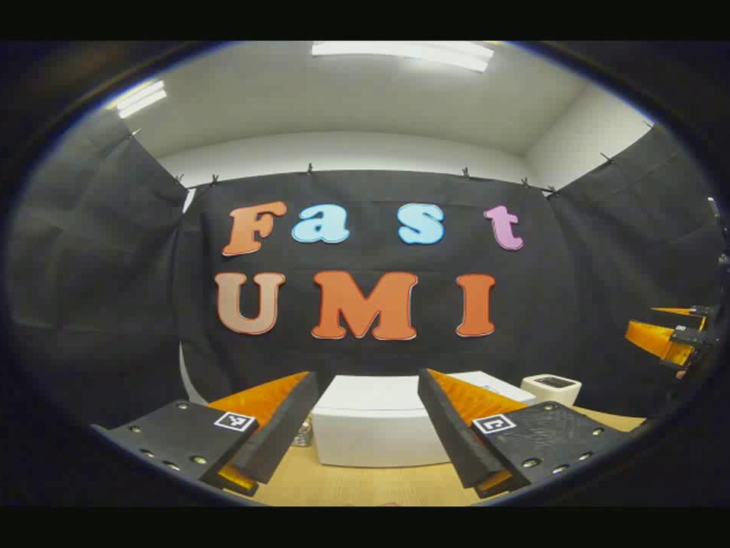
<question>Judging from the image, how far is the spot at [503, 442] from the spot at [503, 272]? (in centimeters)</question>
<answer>It comes to 80.9cm.</answer>
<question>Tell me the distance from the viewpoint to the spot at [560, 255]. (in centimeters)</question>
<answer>70.1cm or so.</answer>
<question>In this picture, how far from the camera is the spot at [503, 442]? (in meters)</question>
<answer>About 0.050m.</answer>
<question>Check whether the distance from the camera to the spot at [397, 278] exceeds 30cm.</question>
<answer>yes</answer>
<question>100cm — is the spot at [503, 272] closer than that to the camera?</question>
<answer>yes</answer>
